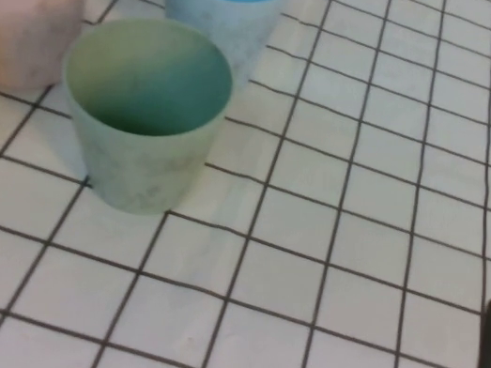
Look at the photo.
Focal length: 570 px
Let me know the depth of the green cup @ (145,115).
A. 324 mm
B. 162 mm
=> A. 324 mm
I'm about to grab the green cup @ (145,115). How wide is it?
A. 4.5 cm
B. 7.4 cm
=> B. 7.4 cm
